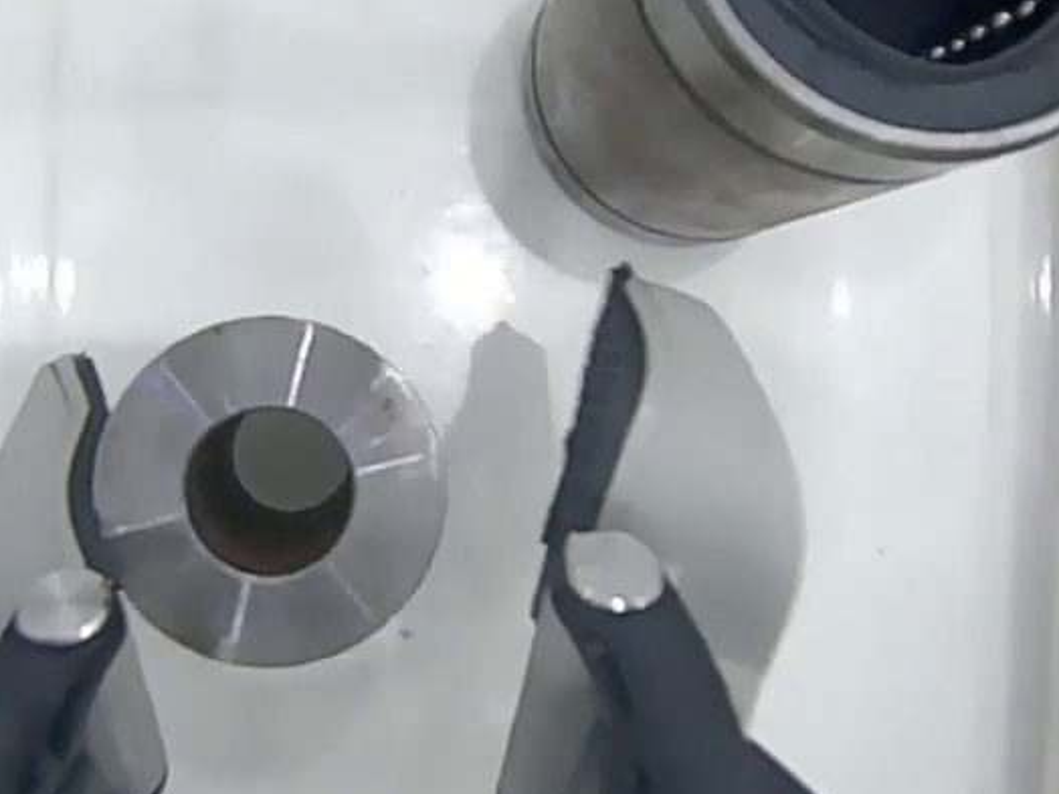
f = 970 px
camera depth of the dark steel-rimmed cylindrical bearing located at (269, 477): 10.9 centimeters
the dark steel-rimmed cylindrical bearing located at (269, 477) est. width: 3.6 centimeters
